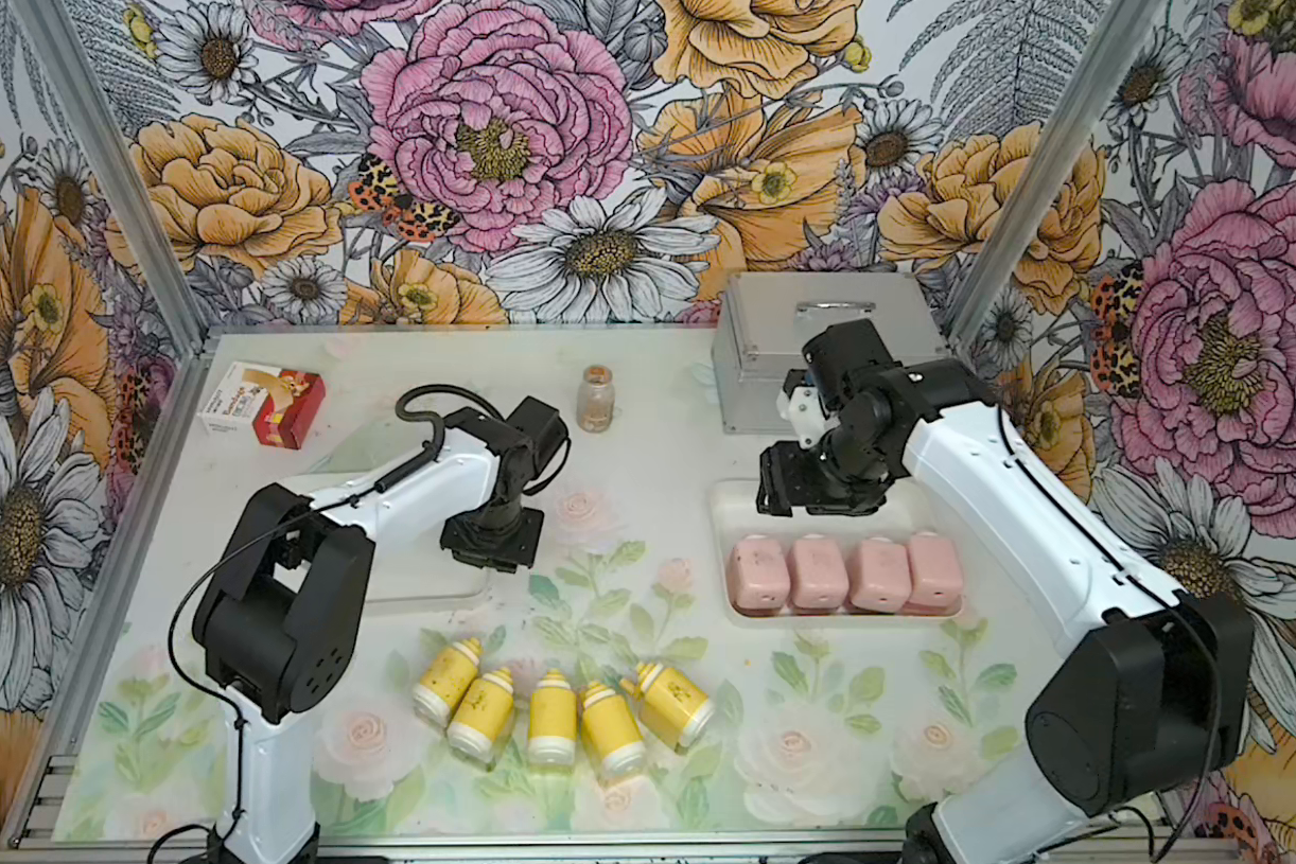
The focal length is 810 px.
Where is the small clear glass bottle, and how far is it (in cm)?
(596, 387), 105.5 cm
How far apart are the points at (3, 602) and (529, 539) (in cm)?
55.3
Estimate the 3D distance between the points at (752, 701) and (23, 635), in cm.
79.4
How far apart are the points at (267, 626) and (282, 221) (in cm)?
74.4
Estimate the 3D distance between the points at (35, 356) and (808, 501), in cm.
83.9
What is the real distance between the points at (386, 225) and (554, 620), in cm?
58.7
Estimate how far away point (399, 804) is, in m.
0.814
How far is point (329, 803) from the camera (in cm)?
81.6
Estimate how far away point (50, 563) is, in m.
0.921
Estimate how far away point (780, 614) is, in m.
0.932
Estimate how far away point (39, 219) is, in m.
0.903
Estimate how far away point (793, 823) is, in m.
0.801
